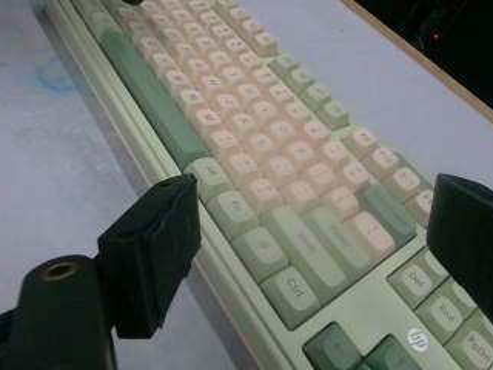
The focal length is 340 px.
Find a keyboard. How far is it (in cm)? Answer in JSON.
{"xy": [341, 298], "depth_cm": 15.2}
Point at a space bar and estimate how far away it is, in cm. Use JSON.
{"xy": [177, 134], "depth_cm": 17.7}
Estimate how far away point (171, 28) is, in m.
0.24
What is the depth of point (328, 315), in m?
0.15
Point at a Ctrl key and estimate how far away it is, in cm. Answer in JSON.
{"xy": [288, 293], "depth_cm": 14.0}
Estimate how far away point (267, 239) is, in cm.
15.3
